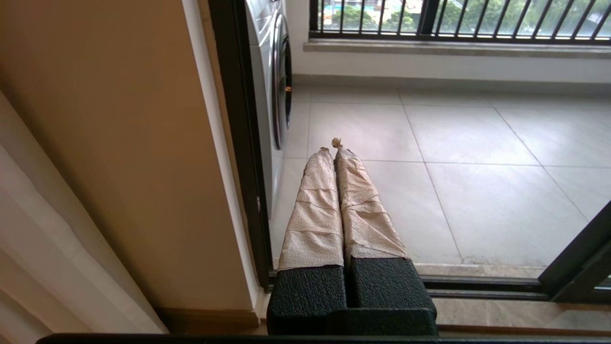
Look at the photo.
Q1. please estimate depth for pixel (214, 188)
Use m.
A1. The camera is 0.535 m from pixel (214, 188).

Q2. the tan wall @ (120, 144) further from lens than pixel (479, 78)
A2. Nope.

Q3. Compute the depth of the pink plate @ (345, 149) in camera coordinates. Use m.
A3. This image doesn't seem to have a pink plate in it.

Q4. How far is pixel (290, 176) from where the picture was taken? Use m.
A4. The depth is 1.529 m.

